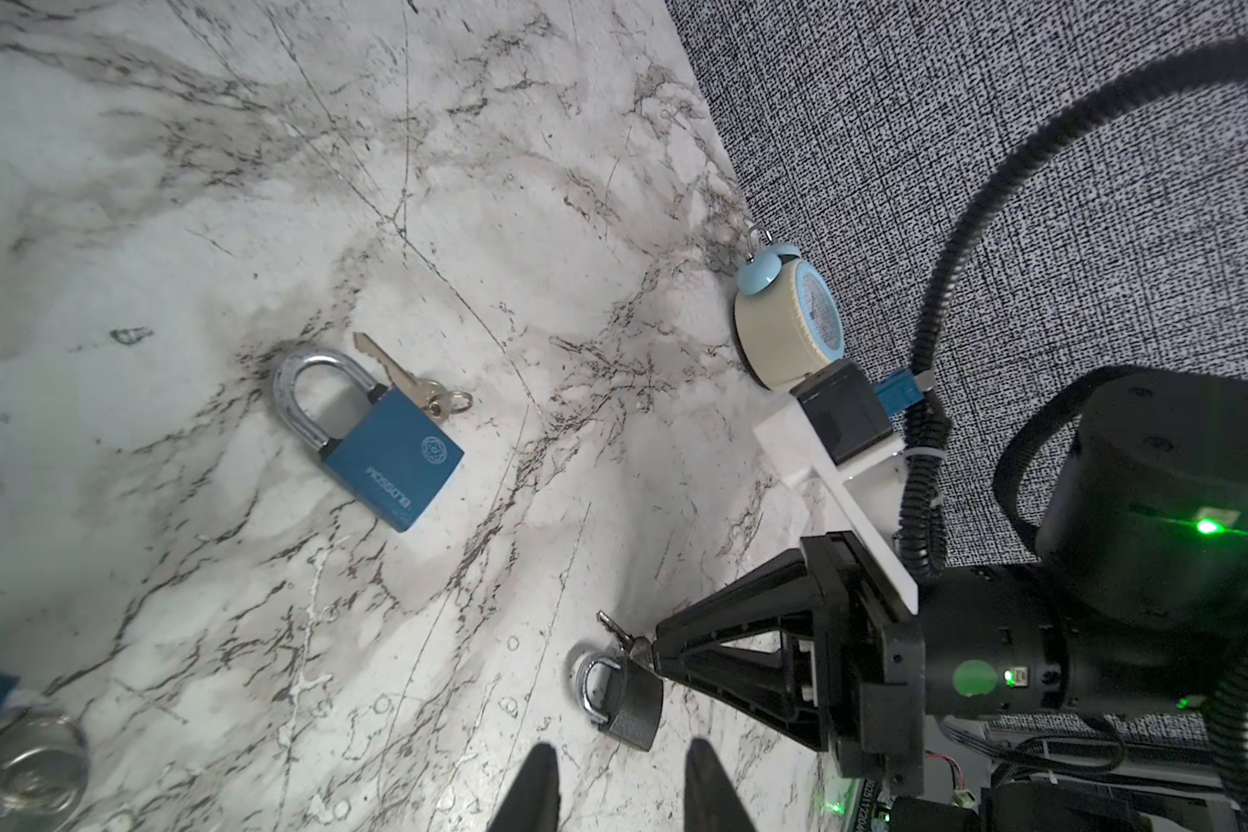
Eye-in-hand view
If the blue padlock seen at column 393, row 460 were shoved straight toward the black padlock seen at column 630, row 711, which way would it slide in the camera's view, right or left?
=> right
Seen from the camera, in which direction would pushing the blue padlock seen at column 393, row 460 sideways first bring it nearer to the black padlock seen at column 630, row 711: left or right?
=> right
